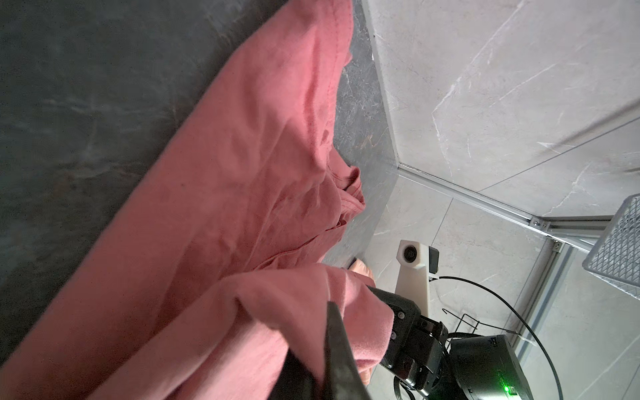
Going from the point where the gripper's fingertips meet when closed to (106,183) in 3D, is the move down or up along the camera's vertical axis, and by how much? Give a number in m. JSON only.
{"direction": "up", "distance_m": 0.053}

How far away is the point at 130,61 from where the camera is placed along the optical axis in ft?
0.222

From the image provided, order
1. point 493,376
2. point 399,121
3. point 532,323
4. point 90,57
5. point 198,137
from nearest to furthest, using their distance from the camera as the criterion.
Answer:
point 90,57 → point 198,137 → point 493,376 → point 399,121 → point 532,323

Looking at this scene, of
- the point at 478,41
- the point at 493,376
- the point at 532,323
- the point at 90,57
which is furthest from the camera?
the point at 532,323

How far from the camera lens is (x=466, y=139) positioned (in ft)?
1.223

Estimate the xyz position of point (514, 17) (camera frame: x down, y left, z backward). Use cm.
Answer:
(-11.6, -14.0, -16.0)

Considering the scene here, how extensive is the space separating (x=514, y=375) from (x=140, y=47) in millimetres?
371

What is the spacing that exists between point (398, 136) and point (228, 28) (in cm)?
47.3

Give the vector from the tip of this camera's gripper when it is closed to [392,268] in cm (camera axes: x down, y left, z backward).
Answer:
(20.4, -25.5, -68.8)

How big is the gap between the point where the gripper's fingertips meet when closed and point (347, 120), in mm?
172

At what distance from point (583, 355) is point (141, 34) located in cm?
98.9

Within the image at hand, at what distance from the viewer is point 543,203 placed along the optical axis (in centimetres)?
49.8

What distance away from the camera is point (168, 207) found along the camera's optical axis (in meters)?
0.079

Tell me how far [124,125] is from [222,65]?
40 millimetres

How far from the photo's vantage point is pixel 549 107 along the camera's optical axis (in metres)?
0.225

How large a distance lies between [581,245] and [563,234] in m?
0.085

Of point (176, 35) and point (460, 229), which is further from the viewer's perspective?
point (460, 229)

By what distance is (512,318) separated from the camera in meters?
0.635

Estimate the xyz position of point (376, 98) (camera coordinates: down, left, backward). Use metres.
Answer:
(-0.102, -0.067, -0.264)

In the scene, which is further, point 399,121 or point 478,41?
point 399,121

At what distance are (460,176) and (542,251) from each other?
12.68 inches

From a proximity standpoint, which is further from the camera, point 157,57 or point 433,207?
point 433,207

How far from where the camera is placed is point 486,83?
23.3 centimetres

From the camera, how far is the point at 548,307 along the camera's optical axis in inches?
23.40

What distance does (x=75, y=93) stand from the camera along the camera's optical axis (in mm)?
61

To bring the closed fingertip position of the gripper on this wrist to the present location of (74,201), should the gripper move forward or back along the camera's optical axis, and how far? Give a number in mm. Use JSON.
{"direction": "back", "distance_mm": 25}

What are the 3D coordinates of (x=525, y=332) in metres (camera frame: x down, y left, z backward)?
(0.359, -0.558, -0.606)
